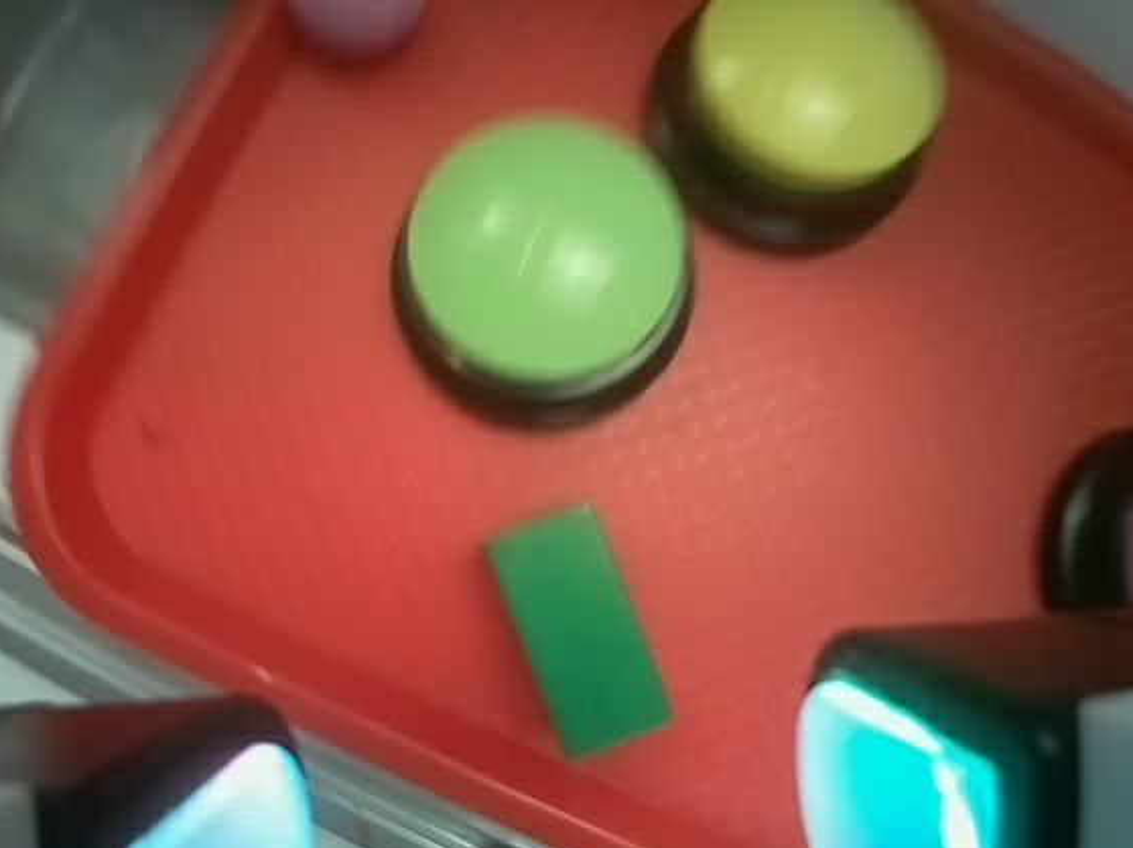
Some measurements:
Operator: Could you work out the distance between the block at (579, 627) and the green button at (543, 252)? [centimetres] Leave out the unit.
Robot: 9.3
Operator: How much jaw opening does the block at (579, 627) require? [centimetres] Leave out the unit.
Robot: 2.8
Operator: What length does the block at (579, 627) have? [centimetres] Leave out the unit.
Robot: 5.8
Operator: I'd like the distance from the camera to the green button at (543, 252). [centimetres] Leave out the unit.
Robot: 16.4
